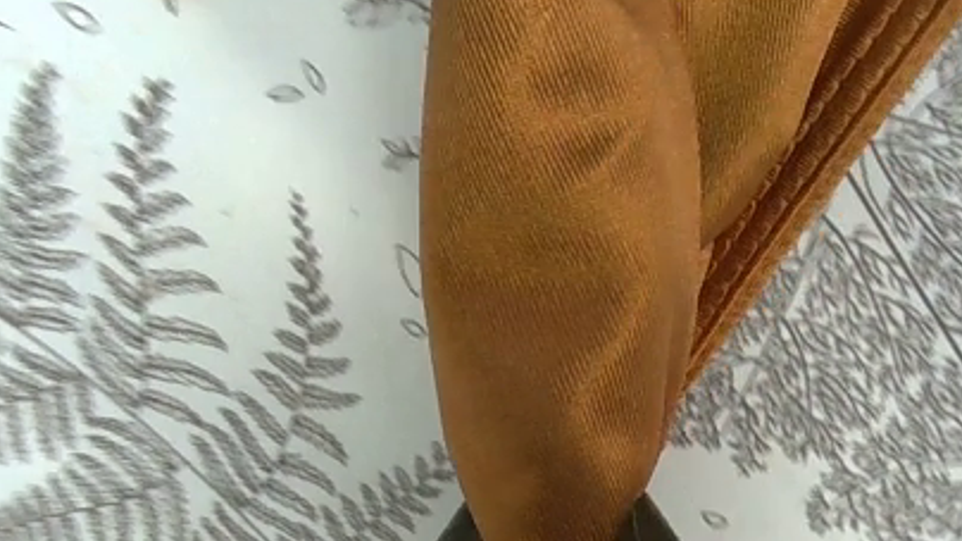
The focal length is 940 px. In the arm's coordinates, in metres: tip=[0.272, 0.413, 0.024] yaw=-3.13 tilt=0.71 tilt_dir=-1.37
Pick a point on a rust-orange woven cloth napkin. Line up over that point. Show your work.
Rust-orange woven cloth napkin: pixel (691, 3)
Where the gripper would land: (571, 501)
Offset right in the image ≈ 0.019 m
Offset up in the image ≈ 0.073 m
Image right, in the arm's axes = (cos(yaw), sin(yaw)) = (cos(-3.13), sin(-3.13)) = (-1.000, -0.012)
Image up, in the arm's axes = (-sin(yaw), cos(yaw)) = (0.012, -1.000)
Move = offset right × image right + offset up × image up = 0.019 × (-1.000, -0.012) + 0.073 × (0.012, -1.000) = (-0.018, -0.073) m
Goal = tip + move = (0.272, 0.413) + (-0.018, -0.073) = (0.254, 0.340) m
Length of the move = √((-0.018)² + (-0.073)²) = 0.075 m
Lined up before the move (within 0.02 m)? 0.075 ≥ 0.02, so no
